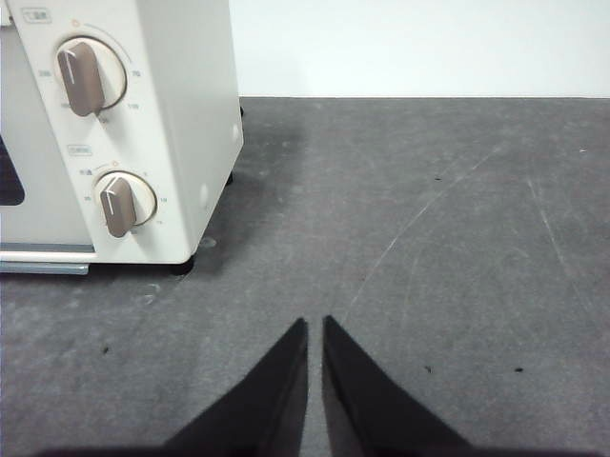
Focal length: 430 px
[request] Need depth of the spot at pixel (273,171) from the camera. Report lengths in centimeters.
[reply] 47.2cm
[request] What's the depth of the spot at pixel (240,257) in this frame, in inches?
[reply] 13.5in
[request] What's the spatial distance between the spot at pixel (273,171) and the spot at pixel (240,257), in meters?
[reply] 0.156m
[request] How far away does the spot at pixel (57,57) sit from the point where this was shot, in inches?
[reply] 8.0in
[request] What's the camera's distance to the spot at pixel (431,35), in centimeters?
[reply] 64.4cm
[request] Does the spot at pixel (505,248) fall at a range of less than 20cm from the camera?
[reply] no
